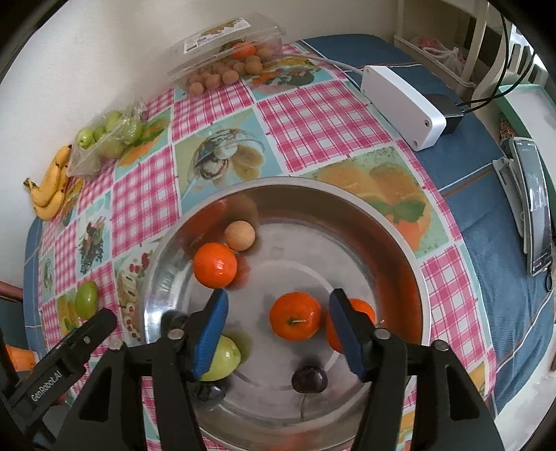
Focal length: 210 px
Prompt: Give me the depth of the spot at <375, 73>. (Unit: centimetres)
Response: 16.7

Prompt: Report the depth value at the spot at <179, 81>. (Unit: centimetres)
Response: 22.0

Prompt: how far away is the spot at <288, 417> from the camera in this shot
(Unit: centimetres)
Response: 13.5

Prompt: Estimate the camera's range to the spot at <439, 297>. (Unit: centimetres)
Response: 14.0

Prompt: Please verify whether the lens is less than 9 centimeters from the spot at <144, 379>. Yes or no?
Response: no

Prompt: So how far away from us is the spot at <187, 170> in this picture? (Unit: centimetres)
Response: 22.5

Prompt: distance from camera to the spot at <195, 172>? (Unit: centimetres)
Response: 22.2

